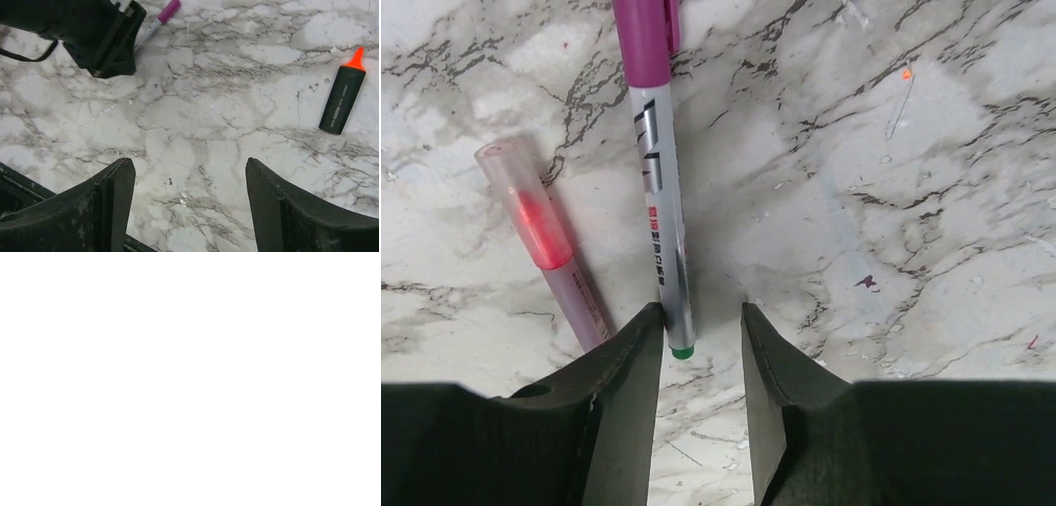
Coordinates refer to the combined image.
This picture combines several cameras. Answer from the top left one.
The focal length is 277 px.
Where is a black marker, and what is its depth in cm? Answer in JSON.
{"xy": [343, 96], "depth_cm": 29.8}
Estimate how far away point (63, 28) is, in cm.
26.7
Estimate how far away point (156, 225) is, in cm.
36.9
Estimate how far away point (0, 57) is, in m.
0.526
